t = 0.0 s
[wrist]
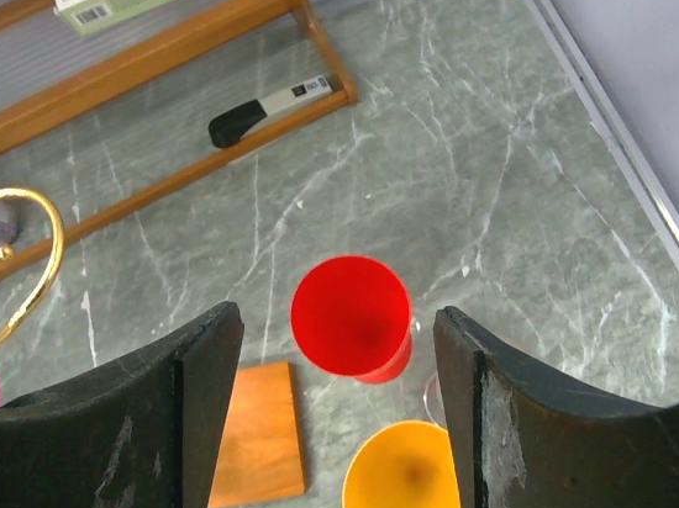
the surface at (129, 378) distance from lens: 8.9cm.
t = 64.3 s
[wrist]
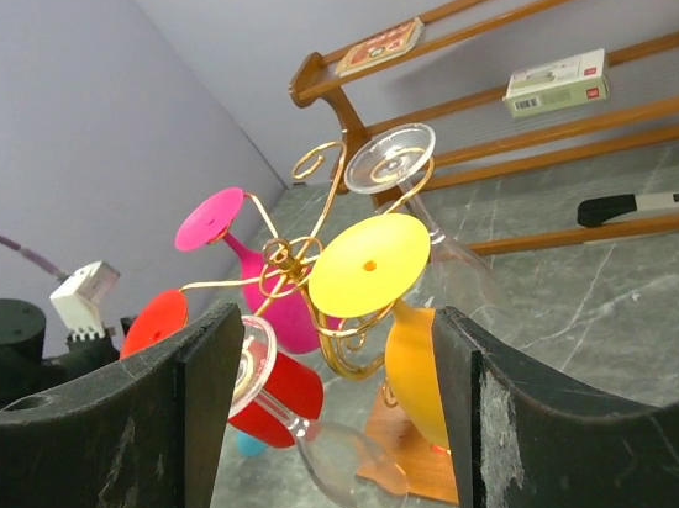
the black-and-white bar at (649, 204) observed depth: 55.1cm.
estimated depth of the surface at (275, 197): 116.8cm.
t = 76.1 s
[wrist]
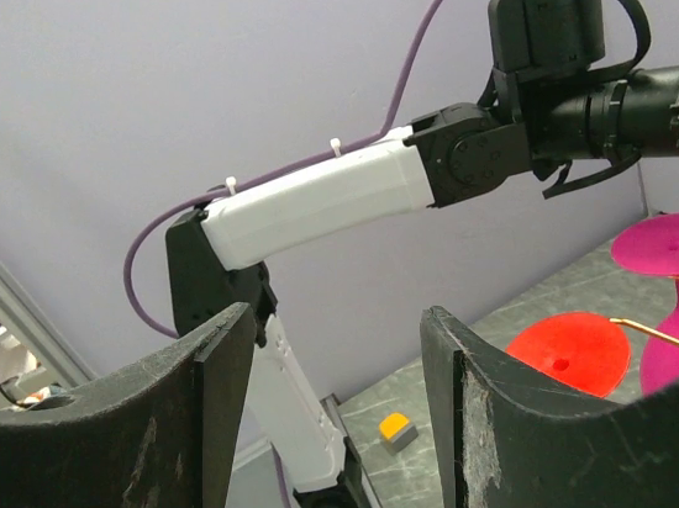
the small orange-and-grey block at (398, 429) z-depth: 70.9cm.
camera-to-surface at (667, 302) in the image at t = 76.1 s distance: 71.0cm.
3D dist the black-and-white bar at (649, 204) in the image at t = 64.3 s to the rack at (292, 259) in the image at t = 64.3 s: 44.9cm.
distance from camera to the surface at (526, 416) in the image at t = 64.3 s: 7.2cm.
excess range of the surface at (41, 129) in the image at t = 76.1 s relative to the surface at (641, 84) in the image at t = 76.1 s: 35.3cm.
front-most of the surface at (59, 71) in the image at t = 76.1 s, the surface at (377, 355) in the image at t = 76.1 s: The surface at (59, 71) in the image at t = 76.1 s.
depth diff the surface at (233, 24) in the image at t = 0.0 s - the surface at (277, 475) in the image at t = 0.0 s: 18.4cm.
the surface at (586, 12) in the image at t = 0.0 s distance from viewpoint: 56.5cm.
